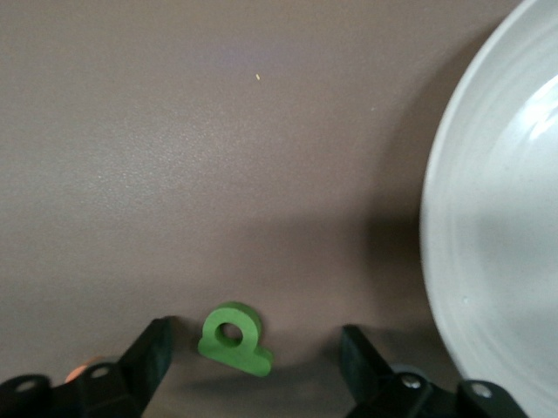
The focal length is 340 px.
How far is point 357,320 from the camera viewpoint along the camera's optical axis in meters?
0.143

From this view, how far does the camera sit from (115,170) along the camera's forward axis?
15.0 centimetres

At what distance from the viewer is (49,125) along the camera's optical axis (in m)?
0.152

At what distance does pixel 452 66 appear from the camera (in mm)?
136

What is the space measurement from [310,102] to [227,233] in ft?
0.218

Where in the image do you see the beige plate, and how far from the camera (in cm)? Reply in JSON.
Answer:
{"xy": [497, 218], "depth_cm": 13.2}

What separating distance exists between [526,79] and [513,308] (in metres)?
0.089

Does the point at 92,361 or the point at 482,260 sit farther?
the point at 92,361

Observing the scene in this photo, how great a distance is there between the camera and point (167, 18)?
0.479ft

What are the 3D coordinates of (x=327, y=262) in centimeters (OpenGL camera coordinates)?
(2.0, -2.2, -14.3)

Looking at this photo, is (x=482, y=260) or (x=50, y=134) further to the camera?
(x=50, y=134)

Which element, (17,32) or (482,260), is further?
(17,32)

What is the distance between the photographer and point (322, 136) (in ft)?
0.465

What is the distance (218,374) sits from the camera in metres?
0.149

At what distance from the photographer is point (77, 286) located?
15.3 cm

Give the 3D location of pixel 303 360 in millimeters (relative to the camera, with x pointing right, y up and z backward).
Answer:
(10, -65, -146)

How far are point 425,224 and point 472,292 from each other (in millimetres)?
41

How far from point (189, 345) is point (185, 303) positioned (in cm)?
1.9
